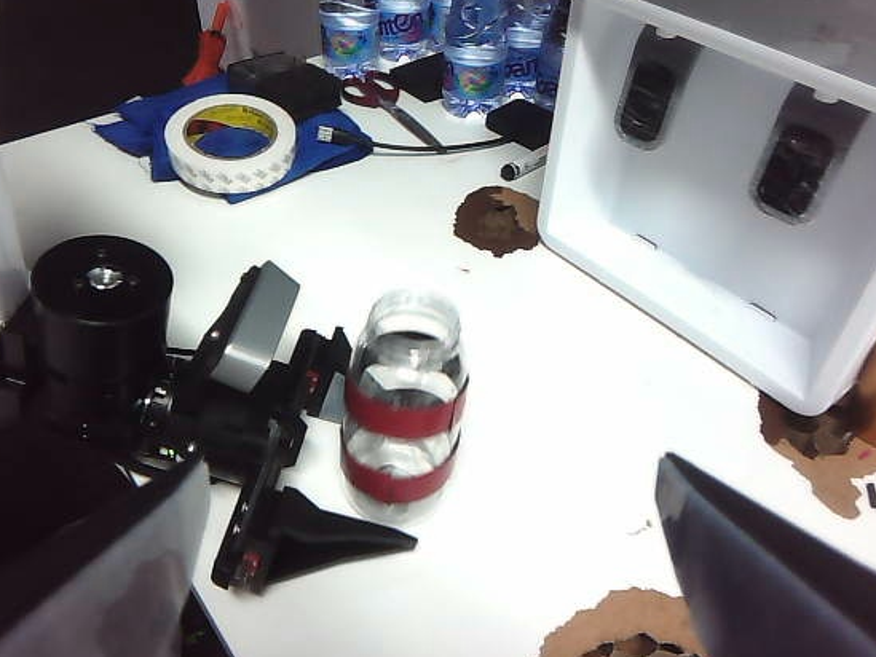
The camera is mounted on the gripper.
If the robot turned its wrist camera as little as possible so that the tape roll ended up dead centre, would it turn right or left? left
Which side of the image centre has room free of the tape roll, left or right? right
